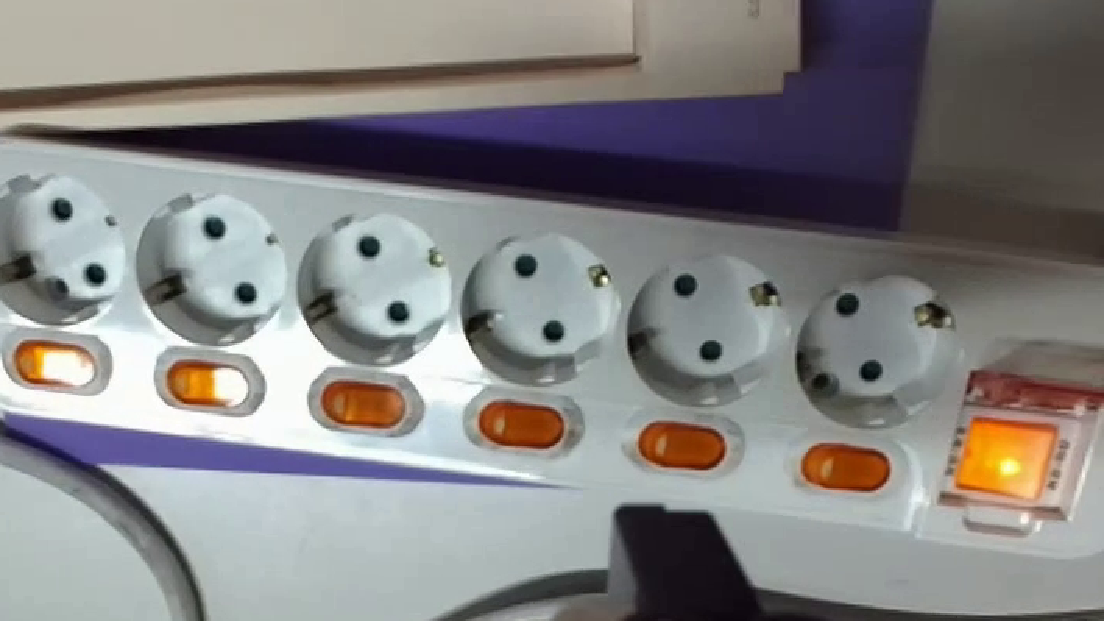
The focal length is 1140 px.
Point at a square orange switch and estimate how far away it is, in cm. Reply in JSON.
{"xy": [1009, 447], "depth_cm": 28.7}
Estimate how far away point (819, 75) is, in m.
0.301
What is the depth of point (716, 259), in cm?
29.2
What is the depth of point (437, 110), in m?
0.286
